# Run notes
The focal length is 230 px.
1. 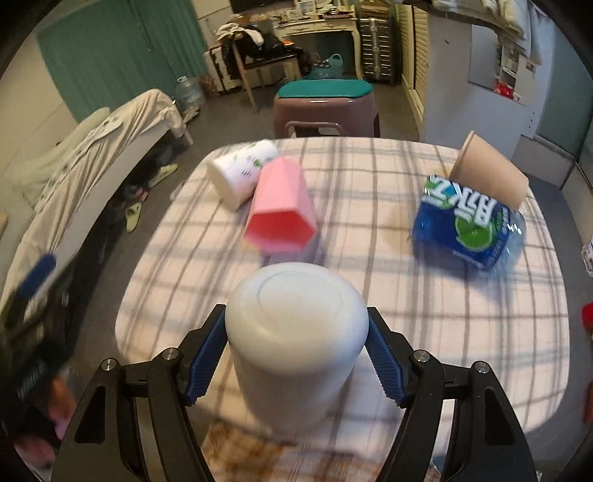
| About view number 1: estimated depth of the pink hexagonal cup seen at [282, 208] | 18.9 cm. |
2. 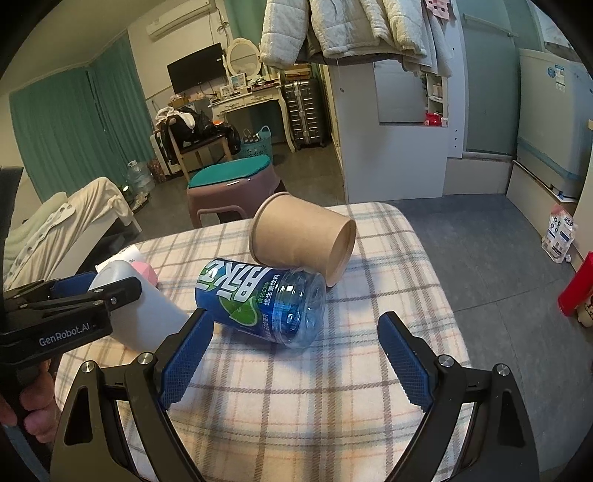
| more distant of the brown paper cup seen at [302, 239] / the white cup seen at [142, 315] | The brown paper cup. |
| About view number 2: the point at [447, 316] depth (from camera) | 18.1 cm. |
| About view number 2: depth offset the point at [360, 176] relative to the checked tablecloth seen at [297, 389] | 98.4 cm. |
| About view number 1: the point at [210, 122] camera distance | 177.1 cm. |
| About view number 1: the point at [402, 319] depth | 17.8 cm. |
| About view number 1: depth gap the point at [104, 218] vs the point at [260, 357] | 109.4 cm. |
